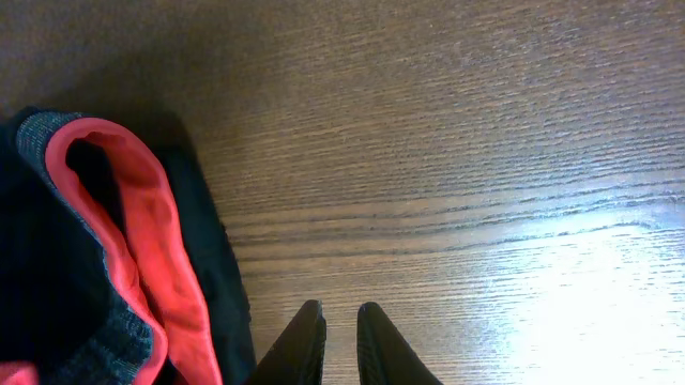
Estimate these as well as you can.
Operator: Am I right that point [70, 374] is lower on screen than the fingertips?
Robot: Yes.
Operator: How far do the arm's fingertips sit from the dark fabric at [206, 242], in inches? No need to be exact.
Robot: That's about 5 in.
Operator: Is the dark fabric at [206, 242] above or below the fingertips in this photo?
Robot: In the photo, the dark fabric at [206, 242] is above the fingertips.
